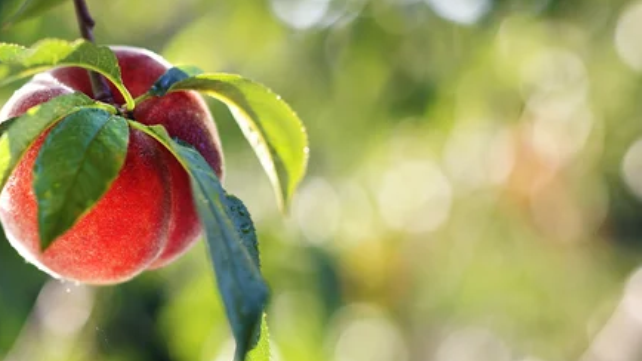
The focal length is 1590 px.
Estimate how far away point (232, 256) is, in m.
0.423
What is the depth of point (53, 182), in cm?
44.6
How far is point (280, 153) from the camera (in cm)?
53.2
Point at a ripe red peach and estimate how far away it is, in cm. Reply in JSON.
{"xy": [135, 193], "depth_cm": 52.0}
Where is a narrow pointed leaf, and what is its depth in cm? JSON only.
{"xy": [234, 296], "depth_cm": 41.1}
